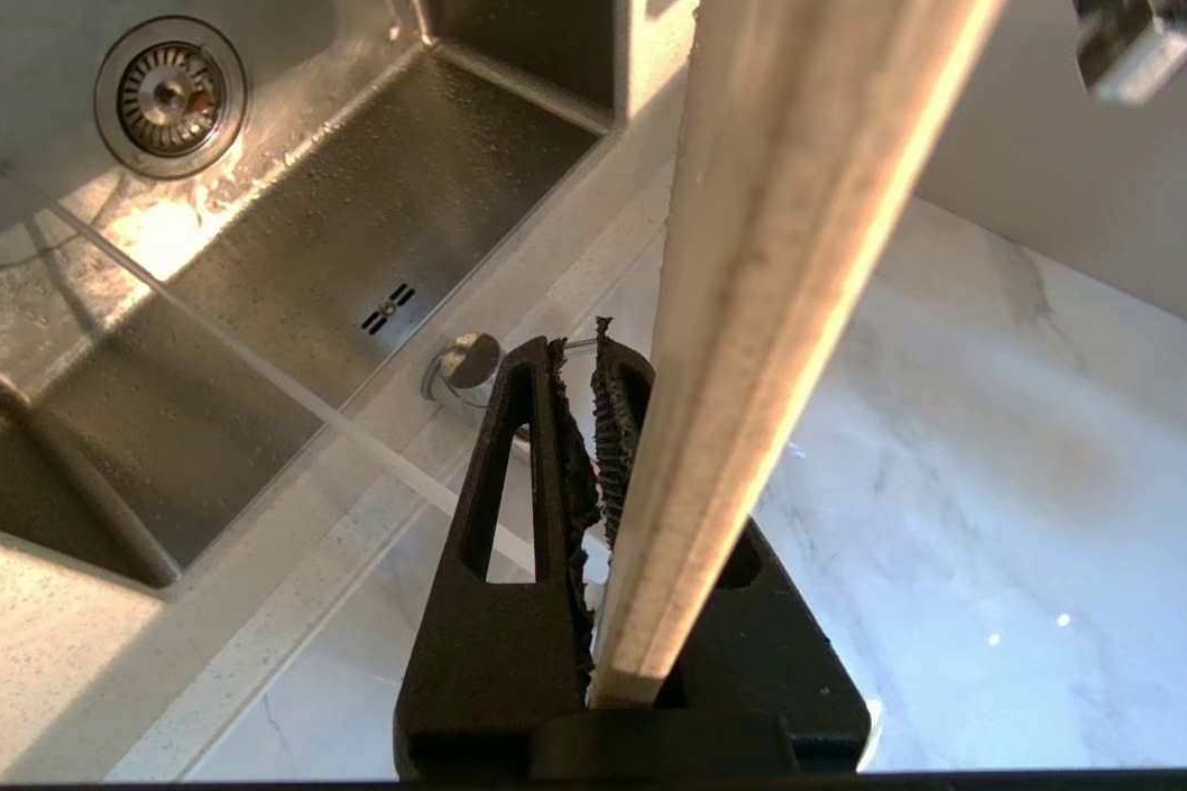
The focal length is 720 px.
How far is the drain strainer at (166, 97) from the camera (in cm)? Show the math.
Physical span ≈ 10.9 cm
Edges: (95, 97), (245, 97)
Span in pixels = 245 - 95 = 150 px
Distance from the camera = focal length * physical span / span in pixels = 720 * 10.9 / 150 = 52.3 cm
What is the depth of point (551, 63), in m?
0.609
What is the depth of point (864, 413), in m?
0.591
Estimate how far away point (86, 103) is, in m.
0.471
